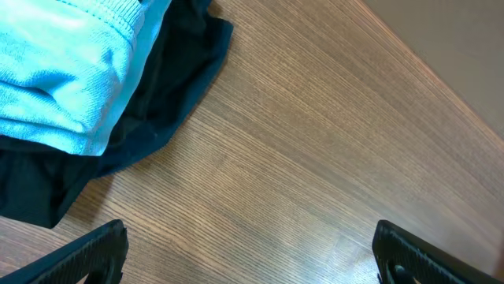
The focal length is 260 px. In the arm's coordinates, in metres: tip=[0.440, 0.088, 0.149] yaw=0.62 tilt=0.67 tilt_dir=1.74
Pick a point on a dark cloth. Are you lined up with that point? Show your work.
Dark cloth: at (46, 174)
Going straight down, the gripper lands at: (195, 197)
Offset right in the image ≈ -0.104 m
Offset up in the image ≈ 0.020 m
Image right, in the arm's axes = (cos(yaw), sin(yaw)) = (cos(0.62), sin(0.62)) = (0.814, 0.581)
Image up, in the arm's axes = (-sin(yaw), cos(yaw)) = (-0.581, 0.814)
Move = offset right · image right + offset up · image up = -0.104 · (0.814, 0.581) + 0.020 · (-0.581, 0.814) = (-0.096, -0.044) m
New position = tip + move = (0.440, 0.088) + (-0.096, -0.044) = (0.344, 0.044) m
Length of the move = √((-0.096)² + (-0.044)²) = 0.106 m
Lined up (within 0.02 m)? 0.106 ≥ 0.02, so no
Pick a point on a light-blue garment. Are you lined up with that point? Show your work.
Light-blue garment: at (75, 42)
Going straight down, the gripper lands at: (195, 197)
Offset right in the image ≈ -0.070 m
Offset up in the image ≈ 0.076 m
Image right, in the arm's axes = (cos(yaw), sin(yaw)) = (cos(0.62), sin(0.62)) = (0.814, 0.581)
Image up, in the arm's axes = (-sin(yaw), cos(yaw)) = (-0.581, 0.814)
Move = offset right · image right + offset up · image up = -0.070 · (0.814, 0.581) + 0.076 · (-0.581, 0.814) = (-0.101, 0.021) m
New position = tip + move = (0.440, 0.088) + (-0.101, 0.021) = (0.339, 0.109) m
Length of the move = √((-0.101)² + 0.021²) = 0.103 m
Lined up (within 0.02 m)? 0.103 ≥ 0.02, so no
